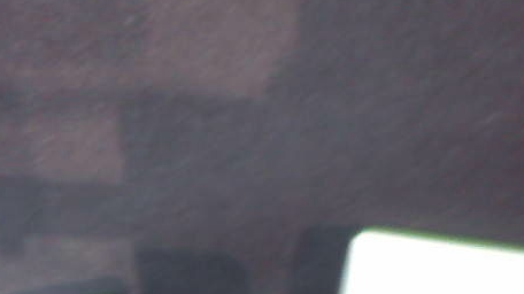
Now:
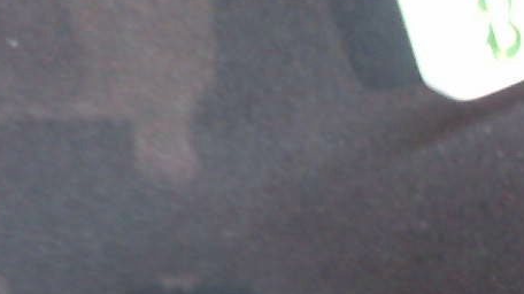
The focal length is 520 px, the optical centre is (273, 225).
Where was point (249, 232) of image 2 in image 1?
[519, 126]
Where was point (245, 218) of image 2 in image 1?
[518, 109]
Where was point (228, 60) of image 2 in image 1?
out of view
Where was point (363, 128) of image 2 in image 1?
out of view
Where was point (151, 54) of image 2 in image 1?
out of view
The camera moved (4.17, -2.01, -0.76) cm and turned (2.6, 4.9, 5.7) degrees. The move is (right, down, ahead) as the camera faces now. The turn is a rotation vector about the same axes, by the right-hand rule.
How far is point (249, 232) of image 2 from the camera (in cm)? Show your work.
In image 1: (519, 126)
Lens distortion: small
Without the rotation = (519, 126) rotated by (-2.6, -4.9, -5.7) degrees = (456, 133)
Parallax in x = 456 - 249 = 207 px
Pixels from centre = 456 - 273 = 183 px
Depth = (focal length · move right - pixels from centre · move ahead) / parallax = (520 · 4.17 - 183 · (-0.76)) / 207 = (2168.4 - (-139.08)) / 207 = 2307.48 / 207 = 11.1 cm
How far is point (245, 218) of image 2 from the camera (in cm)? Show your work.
In image 1: (518, 109)
Lens distortion: small
Without the rotation = (518, 109) rotated by (-2.6, -4.9, -5.7) degrees = (453, 117)
Parallax in x = 453 - 245 = 208 px
Pixels from centre = 453 - 273 = 180 px
Depth = (focal length · move right - pixels from centre · move ahead) / parallax = (520 · 4.17 - 180 · (-0.76)) / 208 = (2168.4 - (-136.8)) / 208 = 2305.2 / 208 = 11.1 cm
